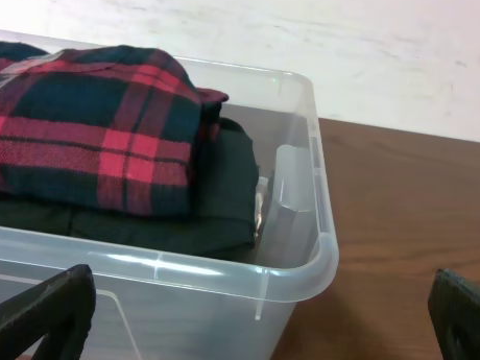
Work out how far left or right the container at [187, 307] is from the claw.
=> Compared with the fingertips, the container at [187, 307] sits off to the side by 36 mm left.
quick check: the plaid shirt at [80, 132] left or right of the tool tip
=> The plaid shirt at [80, 132] lies to the gripper's left.
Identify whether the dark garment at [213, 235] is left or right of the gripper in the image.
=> To center on the dark garment at [213, 235], the arm must translate left.
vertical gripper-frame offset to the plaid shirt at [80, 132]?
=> In the wrist camera image, the vertical offset of the plaid shirt at [80, 132] from the gripper's pointing line is 14 mm up.
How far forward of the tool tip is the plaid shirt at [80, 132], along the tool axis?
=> For the fingertips to be even with the plaid shirt at [80, 132], the arm must advance 105 mm.
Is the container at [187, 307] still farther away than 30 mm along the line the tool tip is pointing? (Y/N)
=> Y
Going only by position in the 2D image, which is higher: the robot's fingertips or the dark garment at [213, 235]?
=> In the 2D image, the dark garment at [213, 235] appears higher than the robot's fingertips.
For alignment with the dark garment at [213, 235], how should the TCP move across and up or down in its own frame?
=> To line the gripper up with the dark garment at [213, 235] in its own frame, it should move 30 mm left and 49 mm down.
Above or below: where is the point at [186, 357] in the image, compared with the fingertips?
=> The point at [186, 357] appears below the fingertips in the image.
